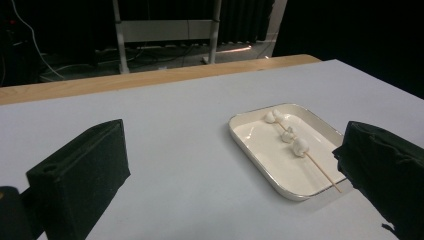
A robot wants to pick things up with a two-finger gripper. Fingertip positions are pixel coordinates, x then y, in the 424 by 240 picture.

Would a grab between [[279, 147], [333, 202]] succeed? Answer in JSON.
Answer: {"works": false, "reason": "slips"}

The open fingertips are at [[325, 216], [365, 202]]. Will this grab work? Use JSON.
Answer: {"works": false, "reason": "misses"}

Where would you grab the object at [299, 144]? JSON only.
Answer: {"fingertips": [[285, 163], [320, 154]]}

